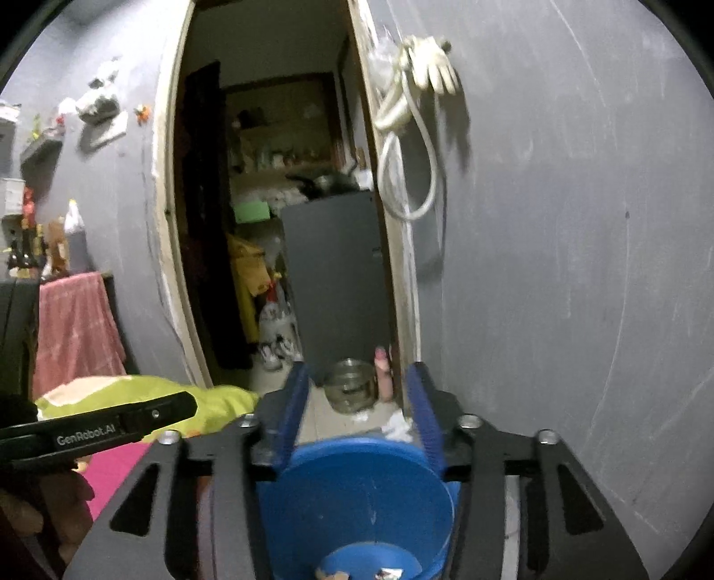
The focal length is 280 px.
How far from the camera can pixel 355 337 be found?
1227 mm

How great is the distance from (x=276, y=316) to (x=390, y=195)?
118.8cm

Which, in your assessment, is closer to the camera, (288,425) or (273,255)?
(288,425)

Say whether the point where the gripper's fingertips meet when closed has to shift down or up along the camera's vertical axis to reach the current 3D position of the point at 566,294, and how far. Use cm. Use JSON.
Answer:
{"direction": "up", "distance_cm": 4.1}

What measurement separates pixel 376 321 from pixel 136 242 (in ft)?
3.326

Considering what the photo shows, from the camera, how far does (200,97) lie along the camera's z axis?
3.929 feet

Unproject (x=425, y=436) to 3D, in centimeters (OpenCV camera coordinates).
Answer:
(2.5, 5.0, 8.7)

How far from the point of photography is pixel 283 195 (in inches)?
74.24

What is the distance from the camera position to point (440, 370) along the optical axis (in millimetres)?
913

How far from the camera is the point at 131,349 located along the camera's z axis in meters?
0.679

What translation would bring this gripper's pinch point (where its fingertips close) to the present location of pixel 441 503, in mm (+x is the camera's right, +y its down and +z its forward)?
(107, 221, 130)

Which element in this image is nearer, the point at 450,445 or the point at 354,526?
the point at 450,445

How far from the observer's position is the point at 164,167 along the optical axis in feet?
2.035

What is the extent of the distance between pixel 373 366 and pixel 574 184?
3.183 feet

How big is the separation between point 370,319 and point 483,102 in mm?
971

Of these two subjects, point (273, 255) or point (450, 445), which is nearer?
point (450, 445)

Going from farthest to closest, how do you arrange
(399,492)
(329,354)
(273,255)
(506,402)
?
(273,255) > (329,354) > (506,402) > (399,492)

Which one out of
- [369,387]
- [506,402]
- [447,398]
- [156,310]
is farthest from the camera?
[369,387]

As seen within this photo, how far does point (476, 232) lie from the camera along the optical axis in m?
0.605

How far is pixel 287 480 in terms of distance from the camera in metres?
0.320

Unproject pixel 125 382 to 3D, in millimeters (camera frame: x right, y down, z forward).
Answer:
(-444, 165, 375)

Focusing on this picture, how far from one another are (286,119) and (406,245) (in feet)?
5.582

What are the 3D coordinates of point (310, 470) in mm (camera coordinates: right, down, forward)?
(-65, 259, 349)

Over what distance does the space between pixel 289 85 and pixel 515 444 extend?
8.076 ft

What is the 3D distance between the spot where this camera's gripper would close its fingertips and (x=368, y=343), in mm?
1129

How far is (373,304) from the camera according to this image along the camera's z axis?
121.8cm

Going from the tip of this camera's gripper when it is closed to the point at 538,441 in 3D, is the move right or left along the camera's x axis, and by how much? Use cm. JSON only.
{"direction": "right", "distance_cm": 5.7}
